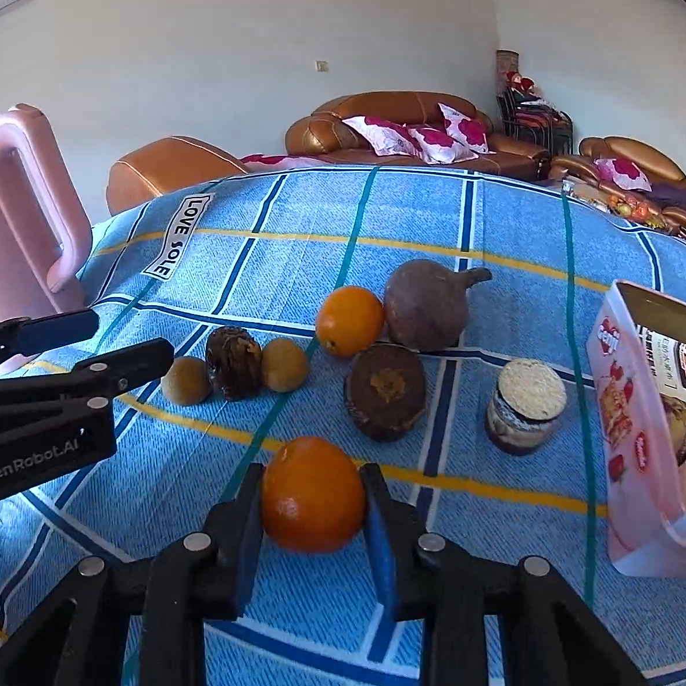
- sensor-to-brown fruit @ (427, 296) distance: 16.0 cm
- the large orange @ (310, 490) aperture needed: 3.0 cm
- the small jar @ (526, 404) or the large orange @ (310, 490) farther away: the small jar
